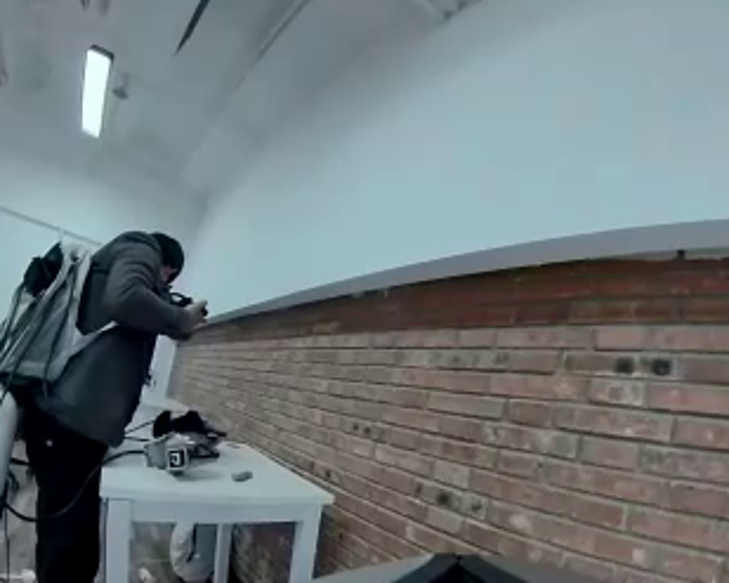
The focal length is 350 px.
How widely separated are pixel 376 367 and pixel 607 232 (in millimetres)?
723

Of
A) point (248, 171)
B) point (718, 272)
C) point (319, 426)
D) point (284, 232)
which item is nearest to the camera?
point (718, 272)

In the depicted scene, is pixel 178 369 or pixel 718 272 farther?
pixel 178 369

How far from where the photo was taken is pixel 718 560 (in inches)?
10.35

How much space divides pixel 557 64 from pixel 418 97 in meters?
0.54

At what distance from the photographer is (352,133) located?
5.143 ft

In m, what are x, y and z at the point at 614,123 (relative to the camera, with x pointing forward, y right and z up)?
(0.618, 0.481, 0.375)

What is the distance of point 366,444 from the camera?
37.70 inches

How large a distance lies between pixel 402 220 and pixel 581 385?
64.3 centimetres

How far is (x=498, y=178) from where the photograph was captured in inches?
31.32

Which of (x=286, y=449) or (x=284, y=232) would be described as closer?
(x=286, y=449)

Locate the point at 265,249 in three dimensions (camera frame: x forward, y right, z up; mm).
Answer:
(1826, -486, 215)

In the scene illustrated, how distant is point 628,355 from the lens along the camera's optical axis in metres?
0.53

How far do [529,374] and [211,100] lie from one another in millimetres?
3124

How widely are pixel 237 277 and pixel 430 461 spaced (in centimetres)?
161.8

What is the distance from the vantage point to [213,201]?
377.7 cm

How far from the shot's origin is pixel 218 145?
3277mm

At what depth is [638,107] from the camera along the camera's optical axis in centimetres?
59.1

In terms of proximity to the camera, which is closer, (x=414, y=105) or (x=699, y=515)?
(x=699, y=515)

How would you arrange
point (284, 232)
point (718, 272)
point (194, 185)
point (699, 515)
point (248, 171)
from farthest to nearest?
point (194, 185) > point (248, 171) > point (284, 232) > point (718, 272) > point (699, 515)

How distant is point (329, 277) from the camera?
1.20 metres

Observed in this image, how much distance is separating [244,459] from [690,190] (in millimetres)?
1382

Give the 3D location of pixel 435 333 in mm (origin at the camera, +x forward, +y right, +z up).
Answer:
(923, 184, -108)
